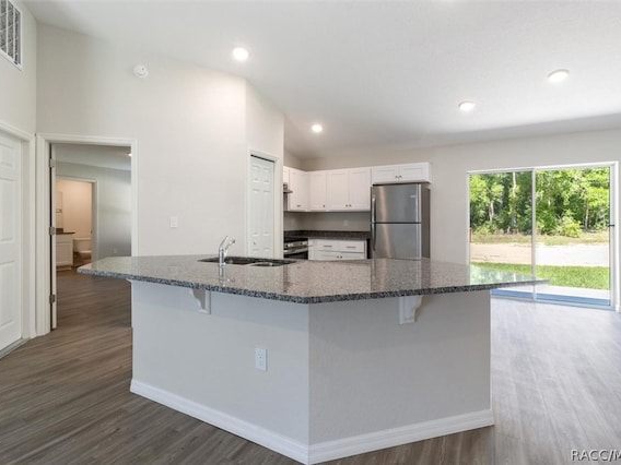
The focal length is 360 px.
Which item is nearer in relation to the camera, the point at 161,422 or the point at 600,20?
the point at 161,422

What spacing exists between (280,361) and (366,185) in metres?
4.18

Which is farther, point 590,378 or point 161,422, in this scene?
point 590,378

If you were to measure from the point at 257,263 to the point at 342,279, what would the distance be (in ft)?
3.26

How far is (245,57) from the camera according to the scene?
3637 millimetres

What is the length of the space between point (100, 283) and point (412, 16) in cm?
620

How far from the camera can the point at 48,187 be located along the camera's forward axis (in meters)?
3.50

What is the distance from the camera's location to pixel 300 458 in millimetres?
1666

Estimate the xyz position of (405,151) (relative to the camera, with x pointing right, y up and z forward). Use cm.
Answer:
(149, 128, 564)

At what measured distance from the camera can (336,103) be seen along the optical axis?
4425mm

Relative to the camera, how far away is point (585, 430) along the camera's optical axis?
1942mm

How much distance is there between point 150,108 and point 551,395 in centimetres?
424

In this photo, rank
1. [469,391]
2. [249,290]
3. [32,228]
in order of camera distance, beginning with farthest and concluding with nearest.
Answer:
[32,228]
[469,391]
[249,290]

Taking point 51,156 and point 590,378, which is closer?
point 590,378

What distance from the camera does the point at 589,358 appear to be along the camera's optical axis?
2961 mm

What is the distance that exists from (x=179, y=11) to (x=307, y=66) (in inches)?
50.8

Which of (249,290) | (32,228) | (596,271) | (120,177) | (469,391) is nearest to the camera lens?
(249,290)

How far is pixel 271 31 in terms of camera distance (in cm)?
322

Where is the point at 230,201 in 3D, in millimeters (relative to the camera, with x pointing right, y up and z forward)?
(-914, 353, 4050)

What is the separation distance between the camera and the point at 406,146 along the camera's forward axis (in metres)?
5.53

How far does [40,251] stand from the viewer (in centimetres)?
342

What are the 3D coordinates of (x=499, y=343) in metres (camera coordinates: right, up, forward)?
(1.74, -1.03, 3.32)

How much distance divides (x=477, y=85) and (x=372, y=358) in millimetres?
3264
